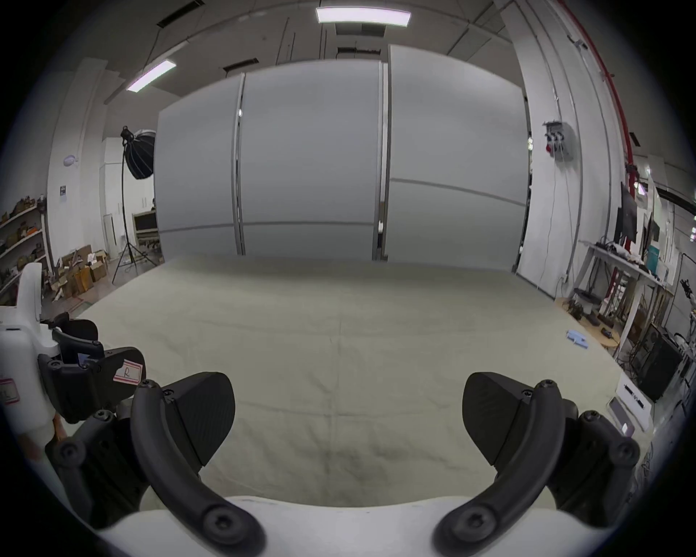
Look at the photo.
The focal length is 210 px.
From where the picture was taken, the surface at (x=260, y=289) is about 67 cm away.
The straight-line distance between the surface at (x=454, y=147) and the surface at (x=301, y=449) is 161 cm.
Given the surface at (x=290, y=401) and the surface at (x=454, y=147), the farther one from the lens is the surface at (x=454, y=147).
The estimated distance from the surface at (x=288, y=319) to the surface at (x=290, y=401) is 25 cm.
The camera sees the surface at (x=288, y=319) at a depth of 52 cm.
Comparing the surface at (x=179, y=245) with the surface at (x=301, y=449), the object at greater depth is the surface at (x=179, y=245).
Measured in 3D, the distance from the surface at (x=494, y=201) to the surface at (x=179, y=245) is 258 cm.
Relative to the camera, the surface at (x=494, y=201) sits at a depth of 119 cm.
